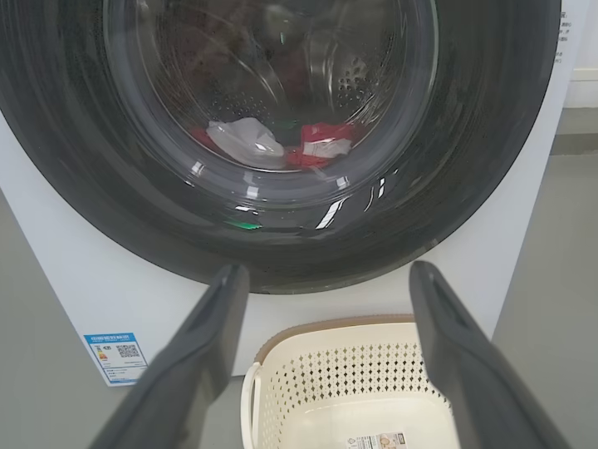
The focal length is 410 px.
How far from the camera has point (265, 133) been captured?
20.88 inches

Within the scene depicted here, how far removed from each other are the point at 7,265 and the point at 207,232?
74.9 centimetres

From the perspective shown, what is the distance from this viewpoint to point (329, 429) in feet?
1.857

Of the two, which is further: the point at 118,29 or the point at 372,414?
the point at 372,414

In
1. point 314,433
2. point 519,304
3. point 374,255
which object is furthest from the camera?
point 519,304

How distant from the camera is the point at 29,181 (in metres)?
0.427

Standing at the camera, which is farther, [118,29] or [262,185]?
[262,185]

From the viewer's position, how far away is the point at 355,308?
0.549 m

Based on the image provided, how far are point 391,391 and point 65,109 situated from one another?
537mm

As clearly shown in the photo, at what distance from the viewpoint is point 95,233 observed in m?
0.466

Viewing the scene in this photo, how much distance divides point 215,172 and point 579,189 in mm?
1020

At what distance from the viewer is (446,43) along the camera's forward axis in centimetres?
33.4

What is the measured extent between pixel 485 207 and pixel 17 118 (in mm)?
476

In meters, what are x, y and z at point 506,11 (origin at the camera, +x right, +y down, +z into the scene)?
(0.168, -0.172, 0.306)

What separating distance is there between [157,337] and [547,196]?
977 millimetres

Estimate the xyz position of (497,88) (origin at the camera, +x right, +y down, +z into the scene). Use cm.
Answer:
(17.5, -11.9, 33.9)

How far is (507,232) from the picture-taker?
481 mm

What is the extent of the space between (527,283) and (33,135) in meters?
0.810

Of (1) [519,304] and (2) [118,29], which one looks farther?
(1) [519,304]

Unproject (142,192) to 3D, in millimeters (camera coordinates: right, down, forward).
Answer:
(-154, -31, 410)

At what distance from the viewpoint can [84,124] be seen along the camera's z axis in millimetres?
377

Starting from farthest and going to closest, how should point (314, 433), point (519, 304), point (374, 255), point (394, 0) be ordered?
point (519, 304) → point (314, 433) → point (374, 255) → point (394, 0)

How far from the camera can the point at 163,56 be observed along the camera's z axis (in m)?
0.430
